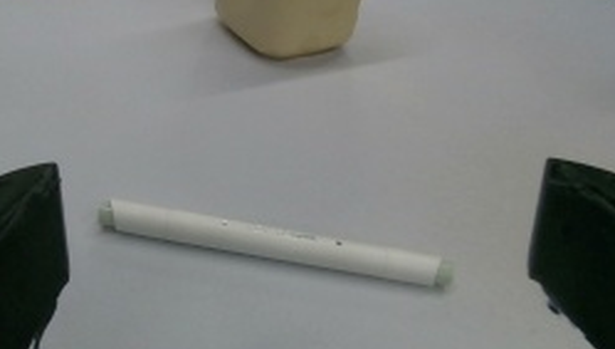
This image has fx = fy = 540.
**distance from camera to the spot at pixel (65, 162) in m?**
0.241 m.

**what depth is the spot at pixel (492, 115) at
(in m)**
0.354 m.

**Looking at this photo, what's the depth of the spot at pixel (460, 313) in m?**
0.225 m.

**Tell me how far into the scene the spot at pixel (277, 248) sits, measured from the camera. (in m)**
0.220 m.

